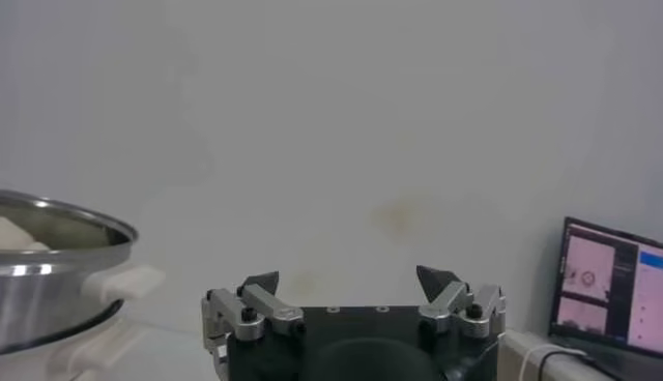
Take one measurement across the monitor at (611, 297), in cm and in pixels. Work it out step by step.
Actual size ~ 23.2 cm
Opposite edges: (605, 343), (621, 232)
Size in pixels = sqrt((621 - 605)**2 + (343 - 232)**2) = 112 px
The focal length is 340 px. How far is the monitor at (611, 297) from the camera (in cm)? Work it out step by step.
Distance = focal length * actual size / size in pixels = 340 * 23.2 / 112 = 70.4 cm
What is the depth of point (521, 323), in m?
0.733
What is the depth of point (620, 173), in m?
0.768
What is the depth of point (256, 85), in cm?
68.6
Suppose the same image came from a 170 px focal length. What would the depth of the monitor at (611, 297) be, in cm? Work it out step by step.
Distance = focal length * actual size / size in pixels = 170 * 23.2 / 112 = 35.2 cm
